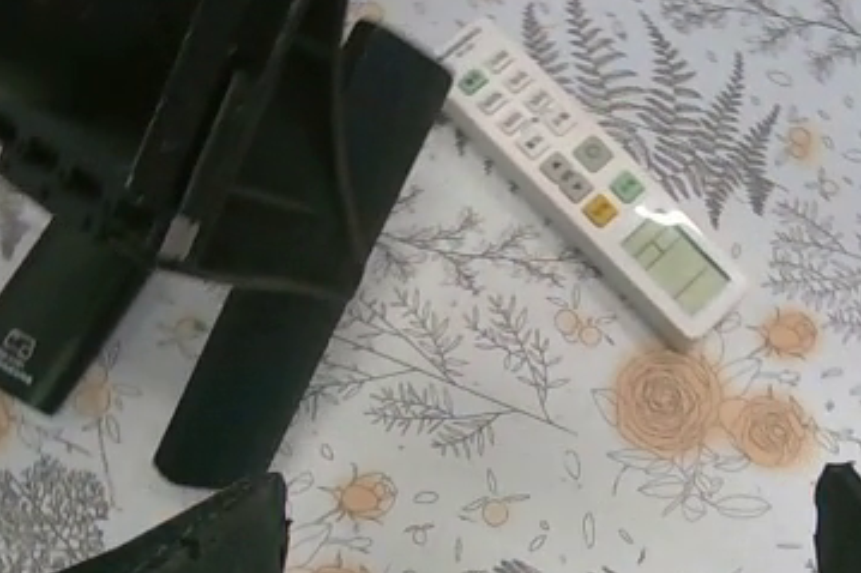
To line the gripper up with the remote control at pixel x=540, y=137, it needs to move 0.3 in left.
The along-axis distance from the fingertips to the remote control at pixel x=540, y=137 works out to 8.4 in.
